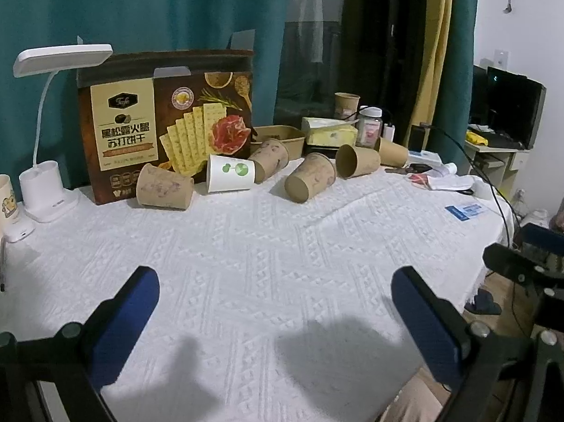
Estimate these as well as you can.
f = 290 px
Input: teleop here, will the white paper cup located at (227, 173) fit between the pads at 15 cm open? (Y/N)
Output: Y.
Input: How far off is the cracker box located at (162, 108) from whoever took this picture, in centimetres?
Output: 45.8
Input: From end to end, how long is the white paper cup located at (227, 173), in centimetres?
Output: 8.8
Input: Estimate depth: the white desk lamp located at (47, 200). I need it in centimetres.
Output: 40.1
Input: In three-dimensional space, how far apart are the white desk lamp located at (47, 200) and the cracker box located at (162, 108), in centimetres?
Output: 28.1
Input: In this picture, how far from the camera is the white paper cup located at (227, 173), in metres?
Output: 0.502
